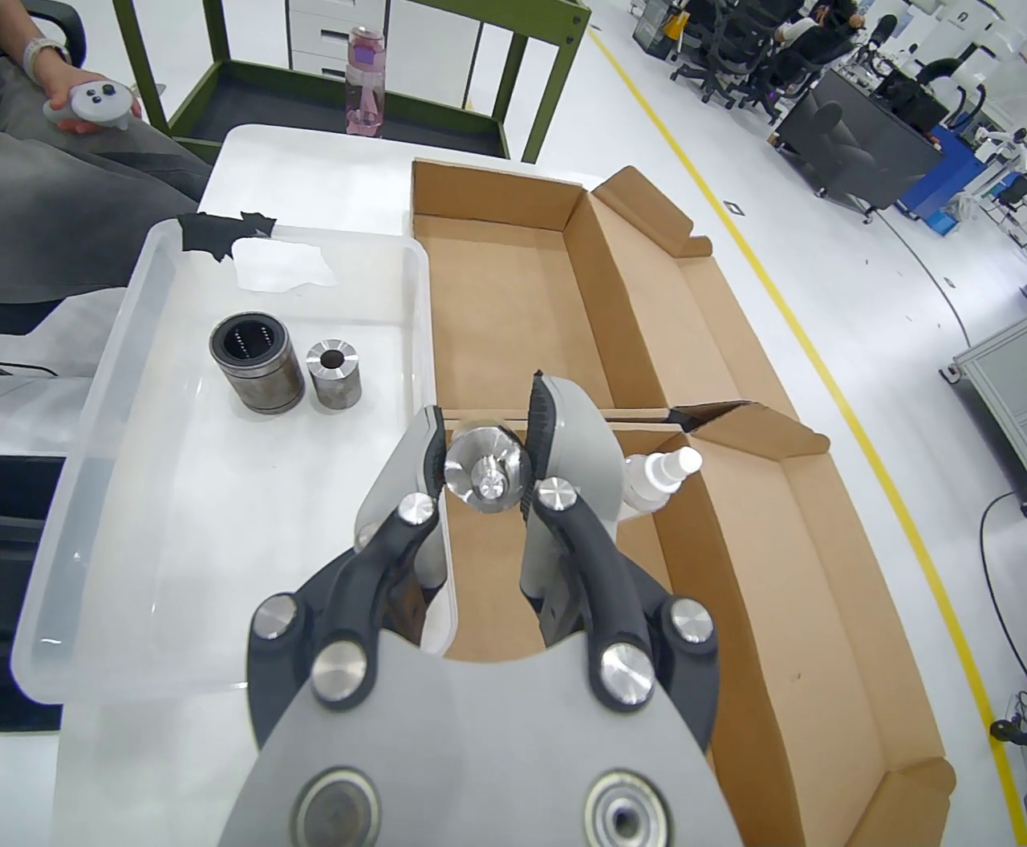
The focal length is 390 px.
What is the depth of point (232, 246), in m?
0.292
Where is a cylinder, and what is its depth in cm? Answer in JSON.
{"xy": [276, 378], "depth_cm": 28.6}
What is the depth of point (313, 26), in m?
1.370
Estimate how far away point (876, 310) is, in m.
2.152
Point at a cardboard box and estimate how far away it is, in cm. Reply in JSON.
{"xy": [597, 289], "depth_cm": 44.8}
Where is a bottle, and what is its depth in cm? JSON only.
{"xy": [654, 477], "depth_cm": 24.1}
